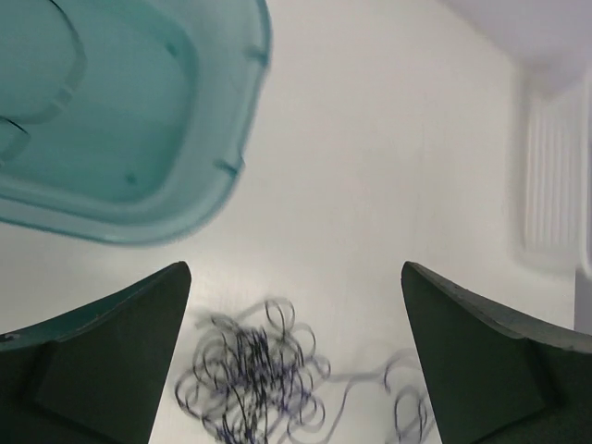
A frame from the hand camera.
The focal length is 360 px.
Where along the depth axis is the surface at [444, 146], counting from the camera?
53.7 centimeters
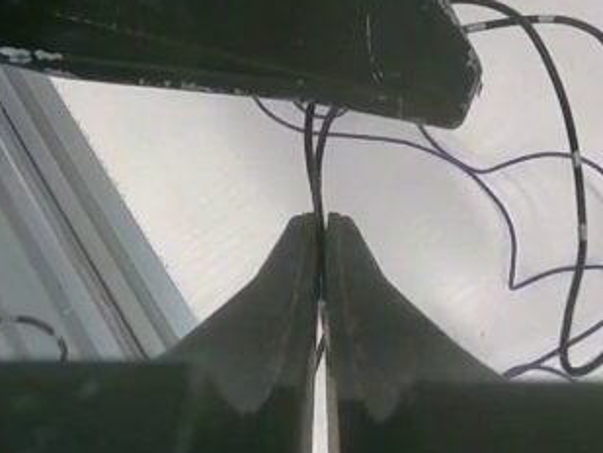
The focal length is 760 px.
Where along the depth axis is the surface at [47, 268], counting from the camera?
39.4 centimeters
